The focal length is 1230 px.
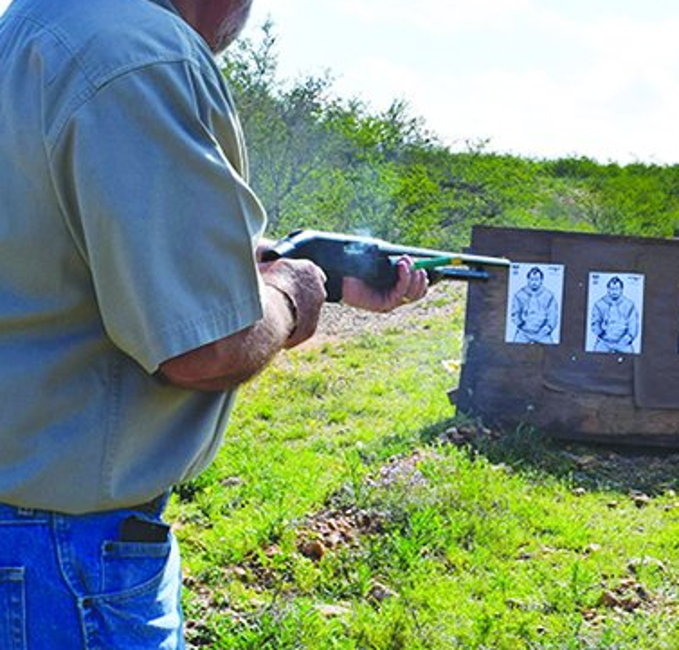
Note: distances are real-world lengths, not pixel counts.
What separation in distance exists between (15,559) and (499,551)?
13.2 feet

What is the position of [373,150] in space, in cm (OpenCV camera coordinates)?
(55, -274, 1954)

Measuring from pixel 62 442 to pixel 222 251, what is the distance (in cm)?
35

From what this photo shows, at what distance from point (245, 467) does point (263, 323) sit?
5.12 metres

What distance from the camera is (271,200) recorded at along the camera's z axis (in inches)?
654

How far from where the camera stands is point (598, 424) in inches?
299

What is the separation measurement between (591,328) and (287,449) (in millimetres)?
2102

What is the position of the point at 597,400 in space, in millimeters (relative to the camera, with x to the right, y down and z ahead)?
(1620, 474, 7622)

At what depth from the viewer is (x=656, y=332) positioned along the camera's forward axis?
7.77m

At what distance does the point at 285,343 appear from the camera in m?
2.01

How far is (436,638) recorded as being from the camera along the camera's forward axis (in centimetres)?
445

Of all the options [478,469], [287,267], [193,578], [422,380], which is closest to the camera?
[287,267]

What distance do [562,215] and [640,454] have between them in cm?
1863

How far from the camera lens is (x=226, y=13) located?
2.08m

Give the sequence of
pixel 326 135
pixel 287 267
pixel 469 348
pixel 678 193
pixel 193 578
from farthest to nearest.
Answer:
pixel 678 193 → pixel 326 135 → pixel 469 348 → pixel 193 578 → pixel 287 267

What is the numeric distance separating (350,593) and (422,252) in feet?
8.02

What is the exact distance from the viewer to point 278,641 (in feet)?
13.9

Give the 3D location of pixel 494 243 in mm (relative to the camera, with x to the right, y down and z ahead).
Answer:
(1005, -526, 7957)

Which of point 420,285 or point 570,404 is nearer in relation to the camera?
point 420,285

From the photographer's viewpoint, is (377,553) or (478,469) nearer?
(377,553)

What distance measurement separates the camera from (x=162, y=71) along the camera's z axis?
1.69 meters

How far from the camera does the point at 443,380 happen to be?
30.5ft

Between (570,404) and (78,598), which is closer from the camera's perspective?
(78,598)
